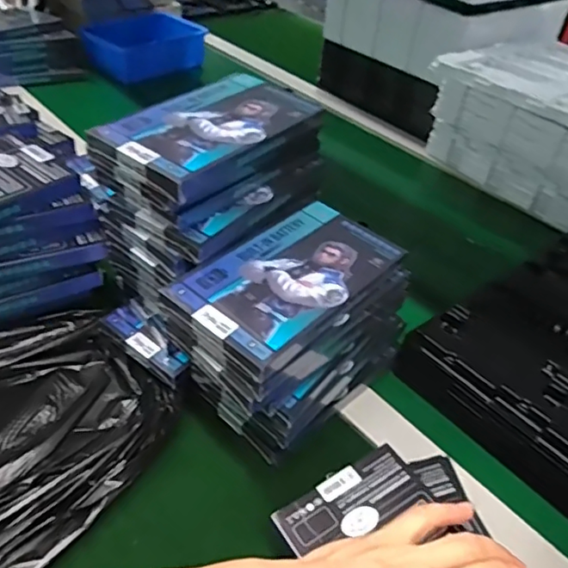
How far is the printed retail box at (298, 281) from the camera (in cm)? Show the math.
Edge pixels: (187, 354), (385, 239)
Actual span ≈ 16.6 cm
Apparent span = sqrt((385 - 187)^2 + (354 - 239)^2) = 229 px
Focal length ≈ 560 px
Distance from the camera = focal length * actual span / apparent span = 560 * 16.6 / 229 = 40.6 cm
